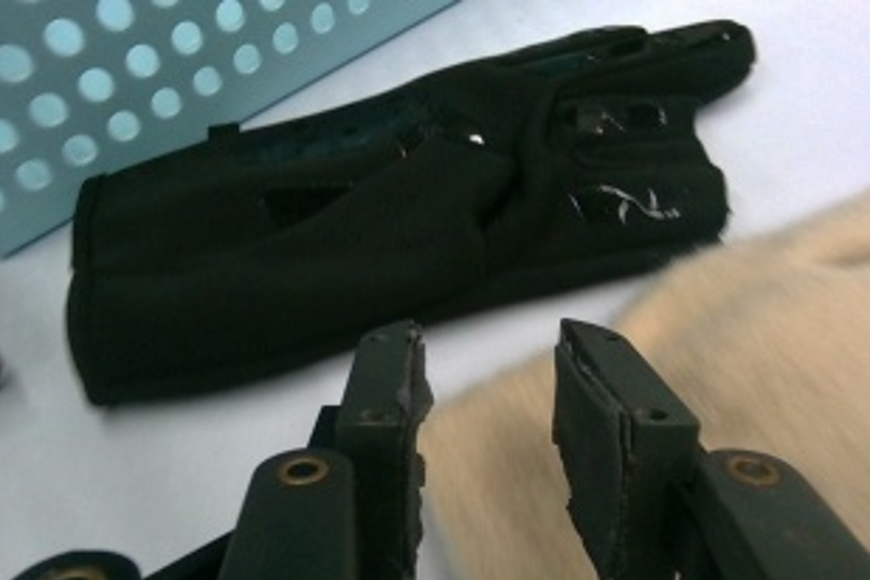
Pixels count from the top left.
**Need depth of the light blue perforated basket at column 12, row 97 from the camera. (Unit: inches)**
About 6.5 inches

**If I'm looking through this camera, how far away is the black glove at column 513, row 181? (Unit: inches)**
About 6.7 inches

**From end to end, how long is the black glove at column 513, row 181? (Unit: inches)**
About 7.0 inches

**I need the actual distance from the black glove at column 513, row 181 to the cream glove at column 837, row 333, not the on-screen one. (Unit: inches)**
About 3.5 inches

